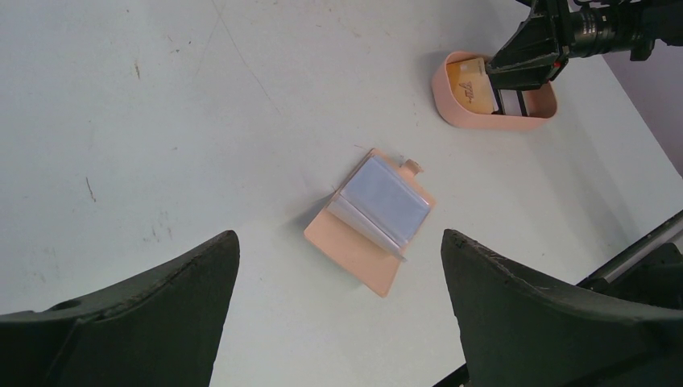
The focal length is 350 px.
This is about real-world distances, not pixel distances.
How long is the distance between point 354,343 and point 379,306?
0.047 metres

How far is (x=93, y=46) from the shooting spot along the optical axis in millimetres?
361

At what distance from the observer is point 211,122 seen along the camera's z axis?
1.235 feet

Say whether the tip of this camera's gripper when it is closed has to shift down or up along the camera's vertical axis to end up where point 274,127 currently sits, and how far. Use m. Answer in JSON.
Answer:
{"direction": "up", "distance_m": 0.095}

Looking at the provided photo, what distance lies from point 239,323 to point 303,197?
0.469 ft

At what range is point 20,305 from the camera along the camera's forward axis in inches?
11.03

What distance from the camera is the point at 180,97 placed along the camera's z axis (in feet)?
1.226

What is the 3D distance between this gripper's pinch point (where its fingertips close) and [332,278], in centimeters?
22.9

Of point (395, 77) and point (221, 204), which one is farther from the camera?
point (395, 77)

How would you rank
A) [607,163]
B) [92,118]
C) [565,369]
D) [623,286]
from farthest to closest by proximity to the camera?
[607,163], [623,286], [92,118], [565,369]

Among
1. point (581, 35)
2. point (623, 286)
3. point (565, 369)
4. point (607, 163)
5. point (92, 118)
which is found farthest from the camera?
point (607, 163)

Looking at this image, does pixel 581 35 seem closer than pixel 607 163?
Yes

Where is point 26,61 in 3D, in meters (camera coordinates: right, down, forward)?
(-0.310, -0.130, 0.336)

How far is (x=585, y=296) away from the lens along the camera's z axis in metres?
0.078

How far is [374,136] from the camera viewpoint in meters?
0.437

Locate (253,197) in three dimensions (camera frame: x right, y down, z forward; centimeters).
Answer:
(-9.5, 0.2, 36.7)

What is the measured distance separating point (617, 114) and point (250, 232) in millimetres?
667

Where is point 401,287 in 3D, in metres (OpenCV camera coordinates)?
(0.065, 0.104, 0.389)

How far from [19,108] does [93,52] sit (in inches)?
3.49

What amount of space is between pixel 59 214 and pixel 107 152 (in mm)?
69

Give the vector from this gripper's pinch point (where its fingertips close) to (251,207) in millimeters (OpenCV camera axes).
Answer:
(-94, -4, 213)

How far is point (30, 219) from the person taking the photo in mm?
299

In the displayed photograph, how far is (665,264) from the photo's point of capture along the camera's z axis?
1.654 feet

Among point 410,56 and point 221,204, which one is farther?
point 410,56

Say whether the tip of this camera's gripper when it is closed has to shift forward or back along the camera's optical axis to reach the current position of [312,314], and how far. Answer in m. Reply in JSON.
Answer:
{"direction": "forward", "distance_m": 0.200}

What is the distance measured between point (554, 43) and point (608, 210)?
285 millimetres

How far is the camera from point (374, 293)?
14.83 inches
